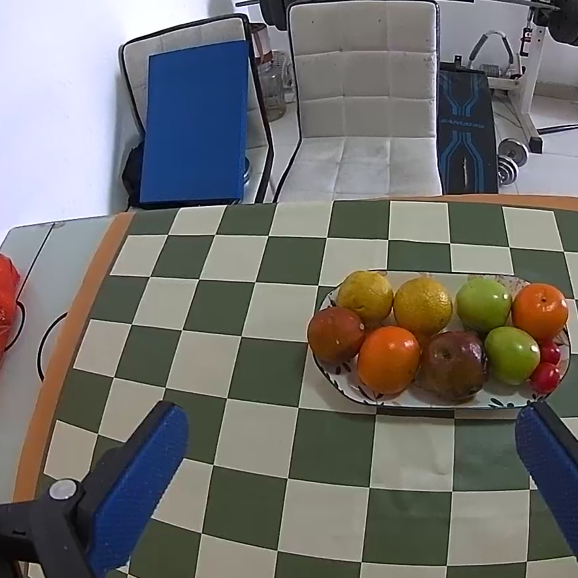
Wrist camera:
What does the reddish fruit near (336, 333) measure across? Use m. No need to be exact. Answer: Approx. 0.06 m.
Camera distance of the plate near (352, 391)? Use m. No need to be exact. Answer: Approx. 0.38 m.
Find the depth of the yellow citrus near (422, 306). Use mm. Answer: Approx. 382 mm.
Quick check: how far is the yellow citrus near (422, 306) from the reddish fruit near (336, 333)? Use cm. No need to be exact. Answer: Approx. 9 cm.
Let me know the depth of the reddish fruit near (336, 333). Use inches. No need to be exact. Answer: Approx. 14 in.
